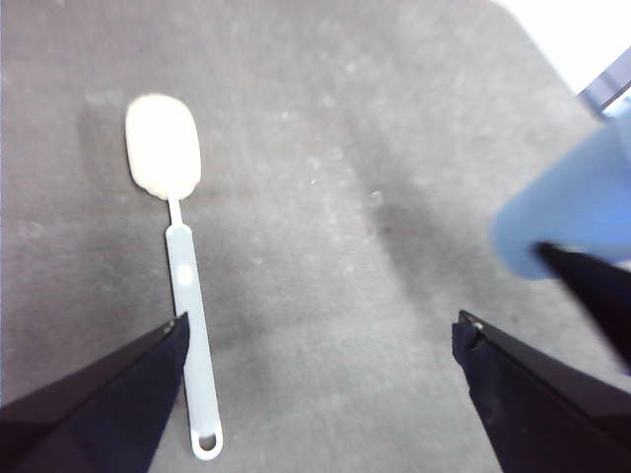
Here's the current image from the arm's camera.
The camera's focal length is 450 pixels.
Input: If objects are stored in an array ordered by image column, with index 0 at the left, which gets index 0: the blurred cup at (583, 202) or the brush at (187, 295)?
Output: the brush
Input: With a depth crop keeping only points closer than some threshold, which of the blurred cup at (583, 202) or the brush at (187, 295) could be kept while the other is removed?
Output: the blurred cup
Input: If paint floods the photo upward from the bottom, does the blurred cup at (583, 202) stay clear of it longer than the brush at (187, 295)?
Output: yes
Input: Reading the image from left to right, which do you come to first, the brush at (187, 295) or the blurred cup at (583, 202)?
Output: the brush
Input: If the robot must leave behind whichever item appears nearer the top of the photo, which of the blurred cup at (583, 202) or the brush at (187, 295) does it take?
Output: the brush
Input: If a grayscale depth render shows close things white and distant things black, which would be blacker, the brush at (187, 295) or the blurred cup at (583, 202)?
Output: the brush
